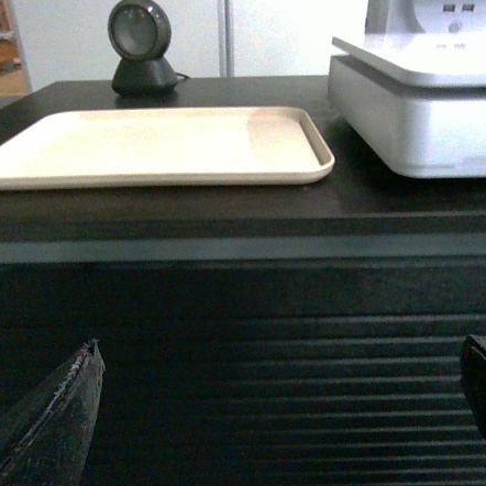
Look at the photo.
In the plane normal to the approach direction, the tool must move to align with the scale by 0.155 meters to the right and 0.008 meters up.
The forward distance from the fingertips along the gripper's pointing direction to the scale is 0.229 meters.
